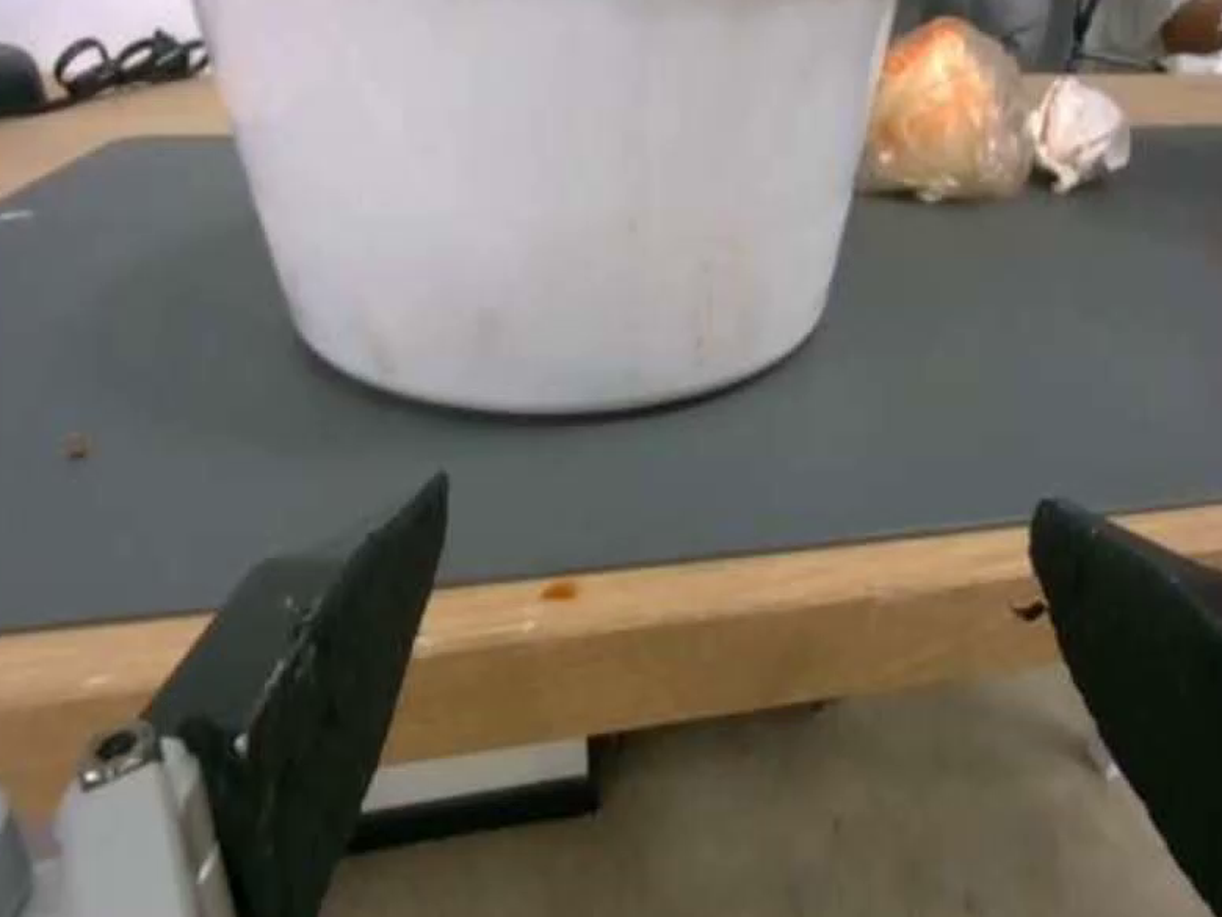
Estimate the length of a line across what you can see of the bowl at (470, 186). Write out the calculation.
Real size: about 17.3 cm
Endpoints: (248, 186), (854, 186)
Size in the image = 854 - 248 = 606 px
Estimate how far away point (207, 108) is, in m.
0.525
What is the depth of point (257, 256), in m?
0.302
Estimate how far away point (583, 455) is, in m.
0.199
